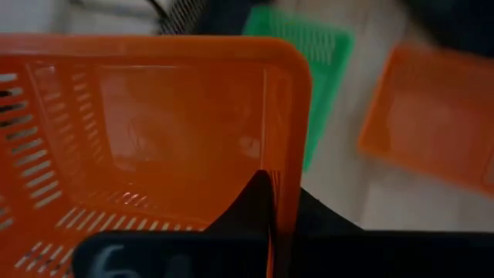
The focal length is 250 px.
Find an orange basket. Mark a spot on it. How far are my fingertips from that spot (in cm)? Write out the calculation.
Where the fingertips would meet: at (271, 186), depth: about 11.0 cm
Orange basket: at (428, 131), depth: about 28.3 cm
Ahead = object depth - fingertip depth = 28.3 - 11.0 = 17.3 cm
Right of the fingertips: about 19.5 cm
Down from the fingertips: about -3.1 cm
Total distance = sqrt(ahead^2 + right^2 + down^2) = sqrt(17.3^2 + 19.5^2 + (-3.1)^2) = 26.3 cm
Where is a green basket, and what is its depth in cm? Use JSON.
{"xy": [323, 42], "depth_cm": 27.4}
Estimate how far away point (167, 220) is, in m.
0.174
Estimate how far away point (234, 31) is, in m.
0.341
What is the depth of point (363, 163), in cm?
29.5
